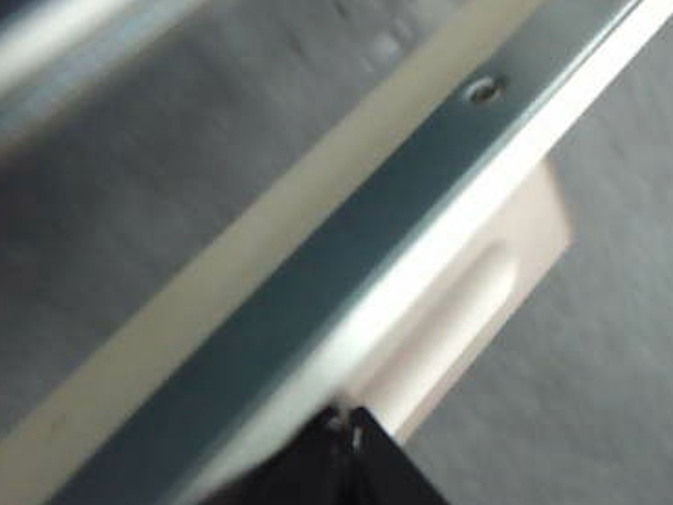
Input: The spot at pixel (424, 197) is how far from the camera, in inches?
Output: about 4.6 in
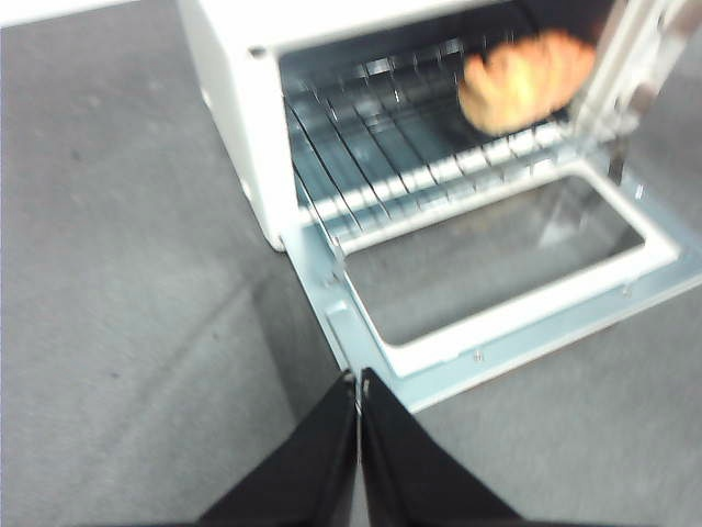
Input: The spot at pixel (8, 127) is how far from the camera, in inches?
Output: about 19.7 in
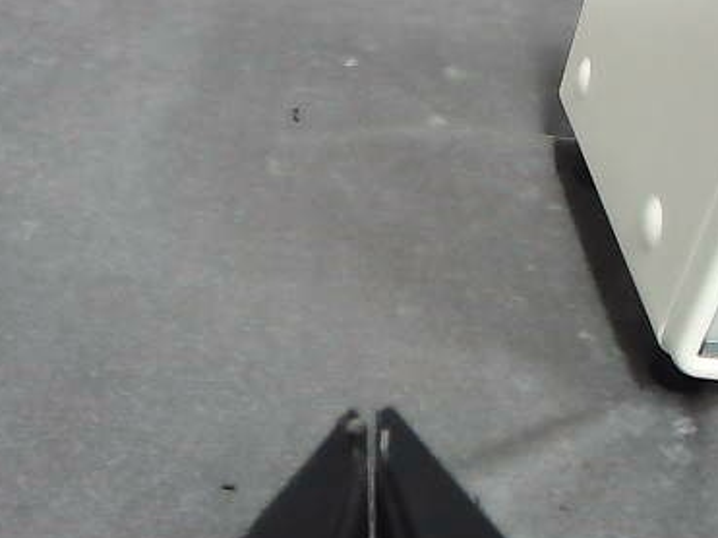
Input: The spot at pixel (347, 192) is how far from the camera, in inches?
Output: about 15.7 in
